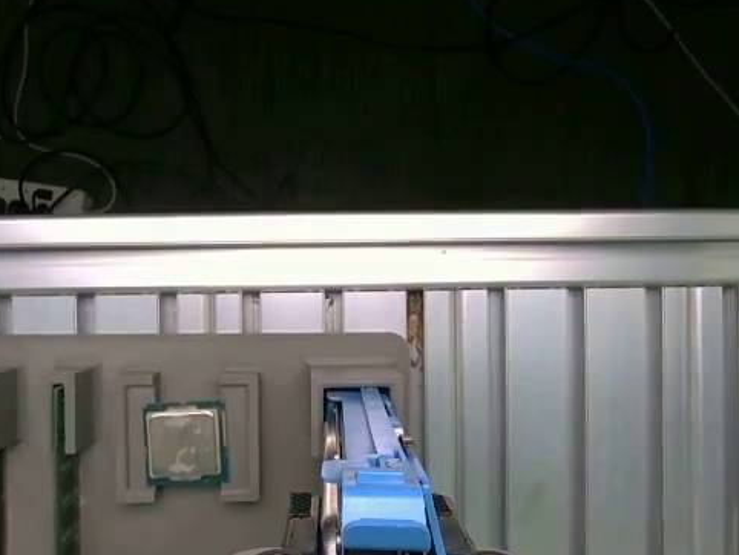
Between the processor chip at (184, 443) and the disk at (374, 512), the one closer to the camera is the disk.
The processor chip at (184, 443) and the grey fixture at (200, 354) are 40 mm apart.
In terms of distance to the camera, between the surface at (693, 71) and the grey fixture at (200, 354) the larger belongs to the surface at (693, 71).
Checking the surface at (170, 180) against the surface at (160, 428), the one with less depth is the surface at (160, 428).
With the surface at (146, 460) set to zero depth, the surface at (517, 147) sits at 876 mm.
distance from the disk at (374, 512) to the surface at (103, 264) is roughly 212 mm
